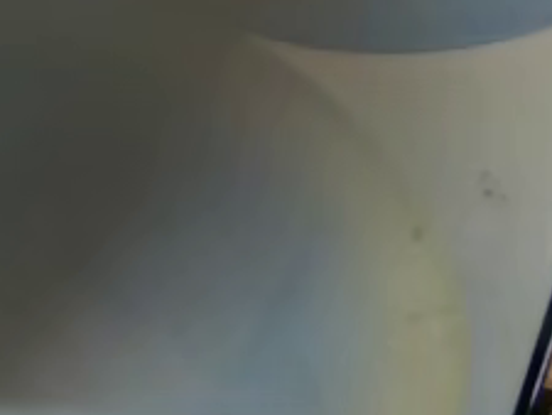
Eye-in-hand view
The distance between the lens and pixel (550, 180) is 0.077 metres.
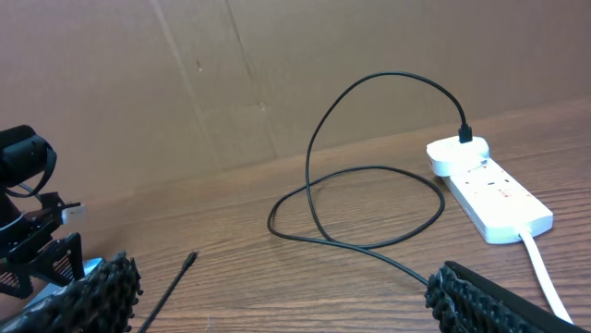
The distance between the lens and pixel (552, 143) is 0.422 metres.
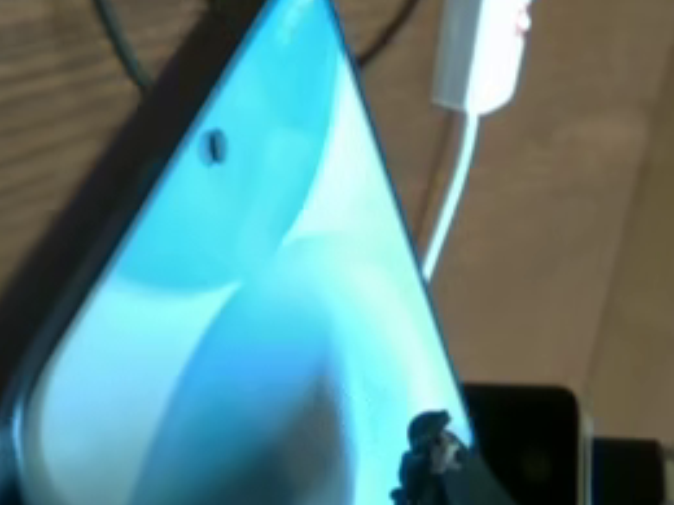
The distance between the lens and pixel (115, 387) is 0.080 metres.
